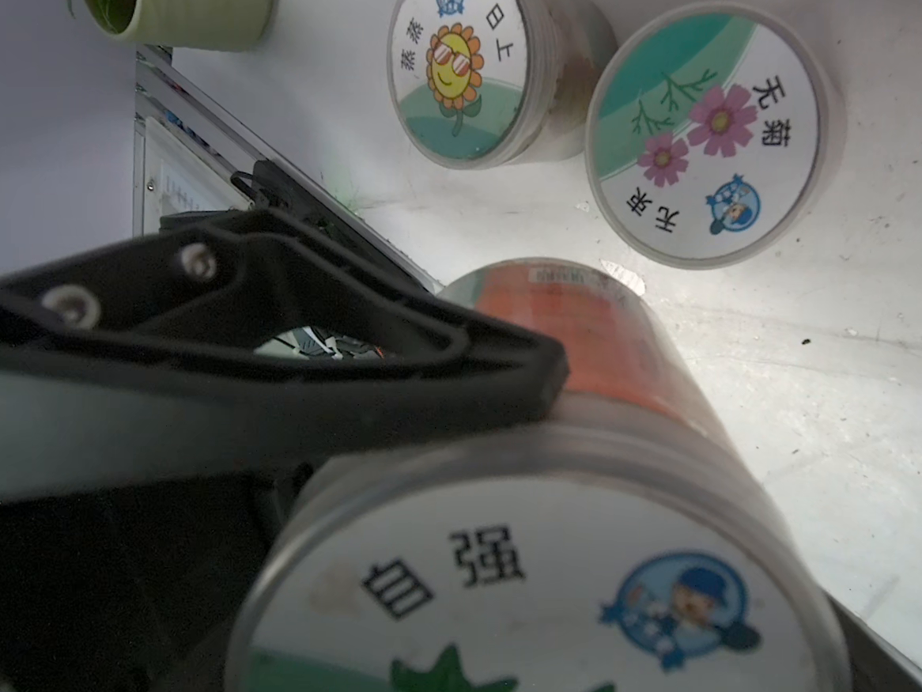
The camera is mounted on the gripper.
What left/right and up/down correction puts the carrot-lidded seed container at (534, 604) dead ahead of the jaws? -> 0.0 cm right and 3.3 cm up.
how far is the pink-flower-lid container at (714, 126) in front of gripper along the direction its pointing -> 12.2 cm.
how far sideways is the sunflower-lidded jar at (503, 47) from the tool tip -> 1.2 cm left.
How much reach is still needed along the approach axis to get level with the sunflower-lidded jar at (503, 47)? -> 17.2 cm.
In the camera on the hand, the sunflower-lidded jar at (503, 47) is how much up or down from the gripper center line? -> 7.8 cm up.
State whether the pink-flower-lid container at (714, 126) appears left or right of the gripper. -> Right.
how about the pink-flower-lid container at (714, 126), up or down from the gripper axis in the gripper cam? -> Up.
